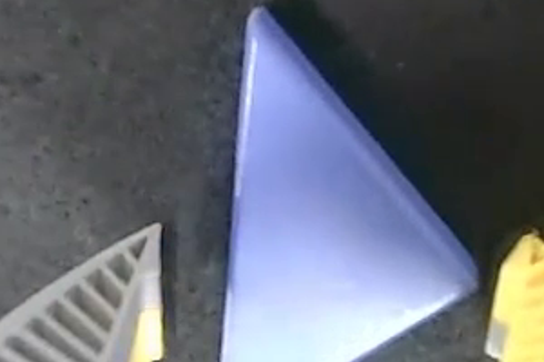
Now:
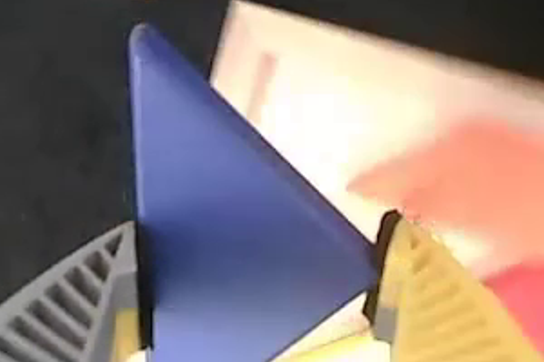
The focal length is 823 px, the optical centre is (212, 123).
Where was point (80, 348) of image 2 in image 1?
on the gripper
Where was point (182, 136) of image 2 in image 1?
moved
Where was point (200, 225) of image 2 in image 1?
moved
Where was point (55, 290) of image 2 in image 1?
on the gripper
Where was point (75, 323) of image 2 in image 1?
on the gripper
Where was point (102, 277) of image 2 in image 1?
on the gripper
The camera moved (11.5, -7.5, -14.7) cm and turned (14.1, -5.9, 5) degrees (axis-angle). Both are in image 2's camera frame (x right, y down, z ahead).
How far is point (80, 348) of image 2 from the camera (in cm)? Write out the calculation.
In image 1: it moves with the camera, so can't triangulate
Depth by eye ~ 10.0 cm
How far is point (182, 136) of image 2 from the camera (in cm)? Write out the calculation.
In image 1: it moved, so can't triangulate
Depth by eye ~ 11.6 cm
